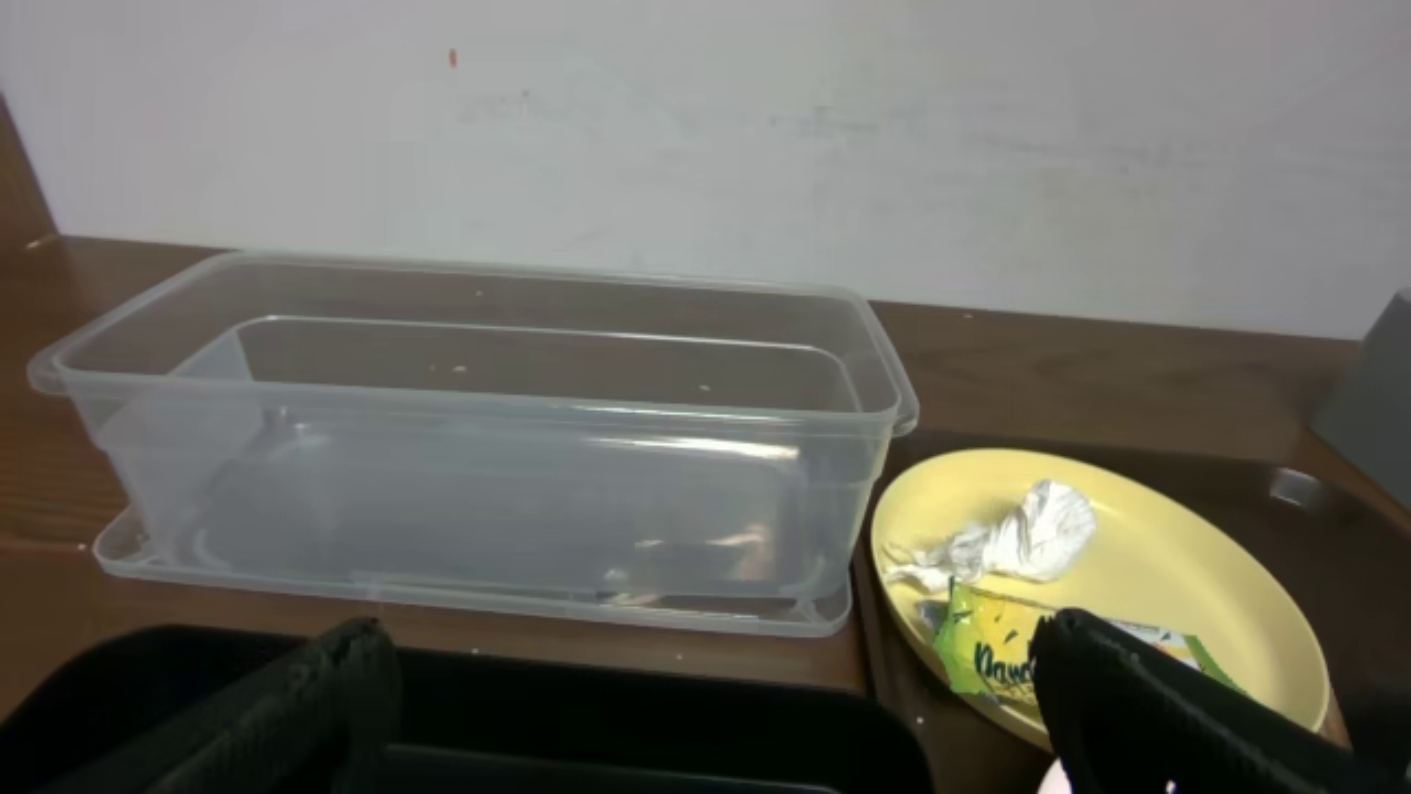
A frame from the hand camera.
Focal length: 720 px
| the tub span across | 161 millimeters |
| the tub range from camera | 265 millimeters |
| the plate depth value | 353 millimeters |
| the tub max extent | 290 millimeters |
